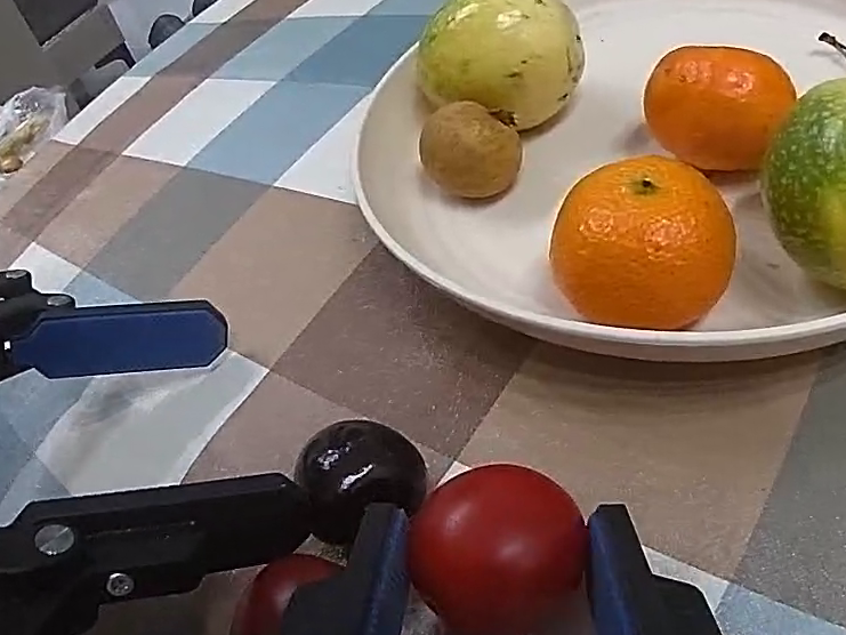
### If the dark plum near (362, 466) and the red tomato near (499, 552) exchange spots in this image, where does the dark plum near (362, 466) sit relative to the red tomato near (499, 552), right or left?
a. right
b. left
a. right

### Sweeping your eyes across the image from left to right, which do you reach first, the red tomato near (499, 552) or the dark plum near (362, 466)?
a. the dark plum
b. the red tomato
a. the dark plum

